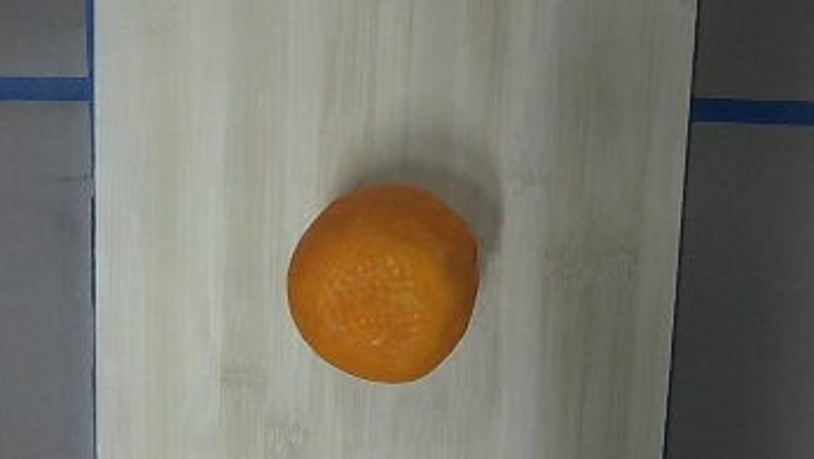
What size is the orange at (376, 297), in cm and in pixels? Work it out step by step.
Physical span ≈ 7.3 cm
Edge pixels: (341, 369), (429, 193)
Span in pixels = sqrt((429 - 341)^2 + (369 - 193)^2) = 197 px
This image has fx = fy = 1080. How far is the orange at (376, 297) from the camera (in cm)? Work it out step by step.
Distance = focal length * physical span / span in pixels = 1080 * 7.3 / 197 = 40.0 cm
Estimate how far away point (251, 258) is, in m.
0.45
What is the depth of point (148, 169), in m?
0.44
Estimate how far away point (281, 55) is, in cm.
43.7
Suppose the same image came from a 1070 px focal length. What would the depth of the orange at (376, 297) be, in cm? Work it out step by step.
Distance = focal length * physical span / span in pixels = 1070 * 7.3 / 197 = 39.6 cm
